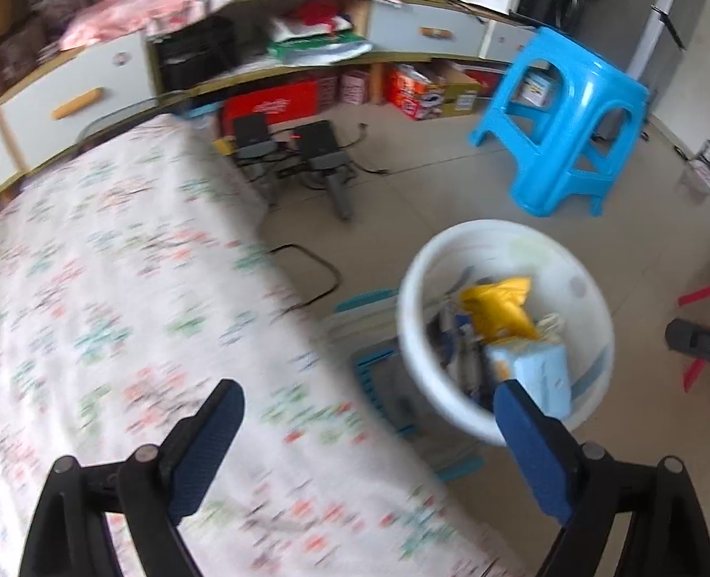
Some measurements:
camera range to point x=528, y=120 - 99.6 cm.
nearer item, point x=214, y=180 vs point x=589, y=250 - Point x=214, y=180.
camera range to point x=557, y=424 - 7.2 cm.
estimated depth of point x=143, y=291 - 19.6 cm.
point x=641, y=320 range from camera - 63.1 cm.
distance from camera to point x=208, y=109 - 70.3 cm.
